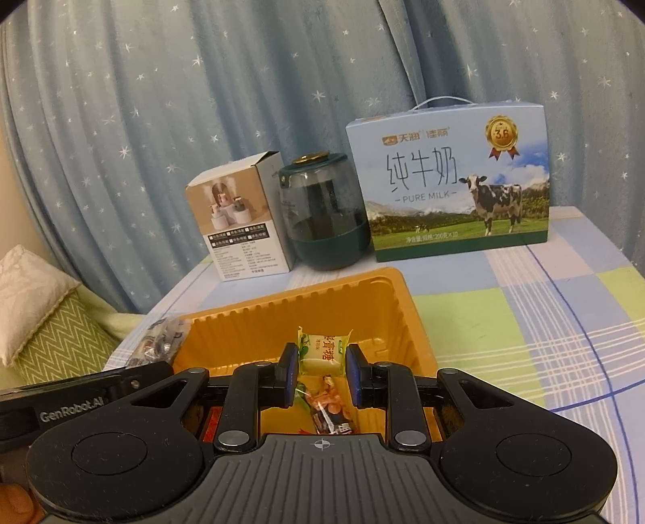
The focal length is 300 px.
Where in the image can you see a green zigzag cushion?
[61, 343]

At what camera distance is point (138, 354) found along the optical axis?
185 mm

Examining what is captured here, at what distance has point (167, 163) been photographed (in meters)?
0.673

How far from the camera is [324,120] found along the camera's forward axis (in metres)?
0.601

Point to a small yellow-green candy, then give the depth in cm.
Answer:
(323, 353), 14.0 cm

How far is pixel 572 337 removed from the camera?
0.222 metres

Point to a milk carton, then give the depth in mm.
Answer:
(452, 181), 357 mm

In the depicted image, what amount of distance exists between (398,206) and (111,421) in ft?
1.300

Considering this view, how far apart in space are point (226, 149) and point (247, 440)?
0.679 m

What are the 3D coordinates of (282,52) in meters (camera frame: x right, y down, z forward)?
(-0.085, -0.483, 0.508)

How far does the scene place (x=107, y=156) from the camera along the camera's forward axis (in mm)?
702

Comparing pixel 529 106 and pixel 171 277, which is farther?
pixel 171 277

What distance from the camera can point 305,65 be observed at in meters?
0.534

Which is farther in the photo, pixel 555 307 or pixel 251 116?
pixel 251 116

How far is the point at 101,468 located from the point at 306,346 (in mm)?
112

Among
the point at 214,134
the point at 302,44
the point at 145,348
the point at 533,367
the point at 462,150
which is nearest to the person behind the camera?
the point at 145,348

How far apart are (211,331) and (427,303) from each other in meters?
0.249

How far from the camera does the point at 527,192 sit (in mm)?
332

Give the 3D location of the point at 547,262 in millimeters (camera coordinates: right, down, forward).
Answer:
(305, -22, 325)

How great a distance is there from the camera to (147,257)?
36.10 inches
